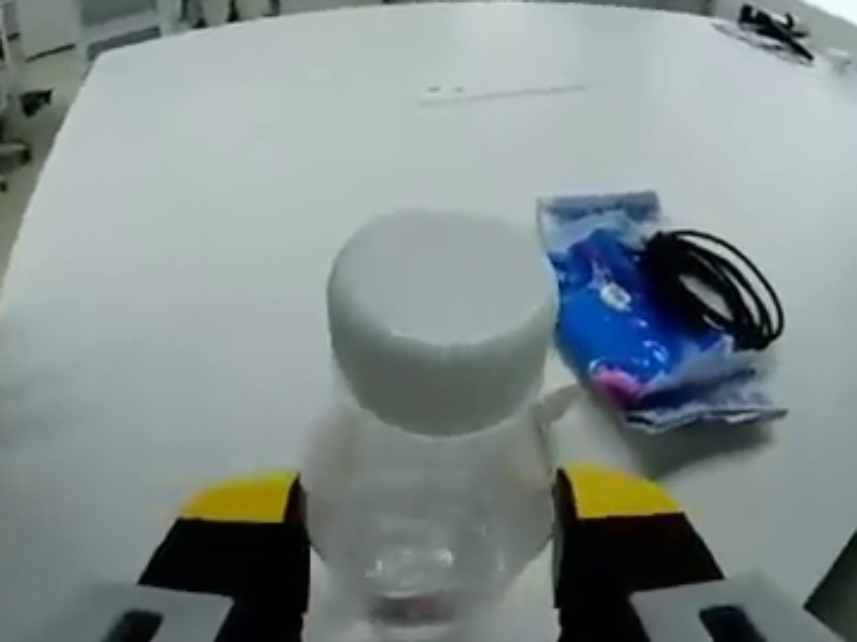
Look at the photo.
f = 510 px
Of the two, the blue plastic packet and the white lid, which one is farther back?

The blue plastic packet

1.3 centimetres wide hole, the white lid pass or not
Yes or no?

No

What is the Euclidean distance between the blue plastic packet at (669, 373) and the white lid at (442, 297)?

21.7 centimetres

